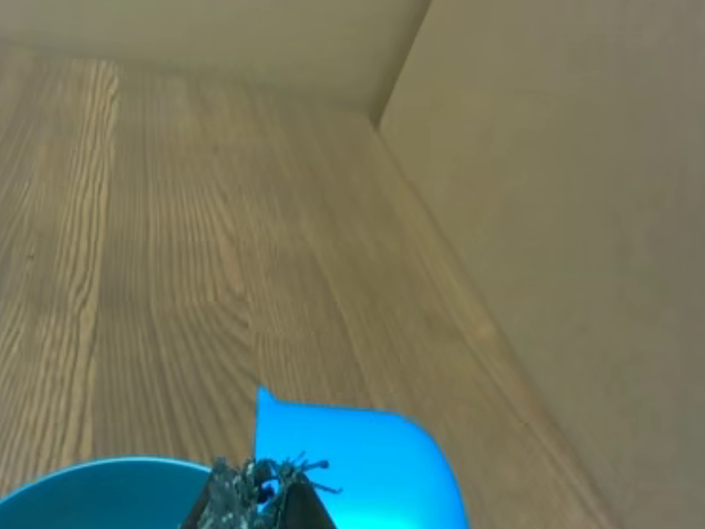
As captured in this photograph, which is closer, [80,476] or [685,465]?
[80,476]

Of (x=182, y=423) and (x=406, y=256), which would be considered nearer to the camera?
(x=182, y=423)

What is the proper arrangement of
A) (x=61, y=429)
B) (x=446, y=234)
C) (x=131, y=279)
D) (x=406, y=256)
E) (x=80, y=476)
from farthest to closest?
1. (x=446, y=234)
2. (x=406, y=256)
3. (x=131, y=279)
4. (x=61, y=429)
5. (x=80, y=476)

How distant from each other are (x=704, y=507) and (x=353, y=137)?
0.61 m

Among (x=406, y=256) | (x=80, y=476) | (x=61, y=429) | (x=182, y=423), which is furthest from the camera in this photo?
(x=406, y=256)

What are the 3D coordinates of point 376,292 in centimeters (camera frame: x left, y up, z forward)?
(-2.1, -2.7, 59.6)

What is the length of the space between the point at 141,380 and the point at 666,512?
368 mm

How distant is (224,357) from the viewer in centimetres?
46.0

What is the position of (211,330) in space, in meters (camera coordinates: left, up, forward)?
(0.112, -0.053, 0.478)

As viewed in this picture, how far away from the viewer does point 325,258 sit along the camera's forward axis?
614mm

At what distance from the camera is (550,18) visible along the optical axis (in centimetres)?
61.0

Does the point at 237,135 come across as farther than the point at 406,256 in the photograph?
Yes

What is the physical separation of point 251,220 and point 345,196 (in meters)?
0.15

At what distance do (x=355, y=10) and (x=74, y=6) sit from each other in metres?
0.38

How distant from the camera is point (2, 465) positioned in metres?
0.33

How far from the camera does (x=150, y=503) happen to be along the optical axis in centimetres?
26.4

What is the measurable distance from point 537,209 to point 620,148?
96mm

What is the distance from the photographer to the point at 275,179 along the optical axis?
2.330 ft

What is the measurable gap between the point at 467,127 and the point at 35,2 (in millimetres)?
579

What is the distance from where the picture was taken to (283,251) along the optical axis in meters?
0.60

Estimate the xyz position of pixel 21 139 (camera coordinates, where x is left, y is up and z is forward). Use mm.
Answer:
(345, 131, 604)

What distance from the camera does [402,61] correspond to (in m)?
0.91

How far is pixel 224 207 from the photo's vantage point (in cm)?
62.7
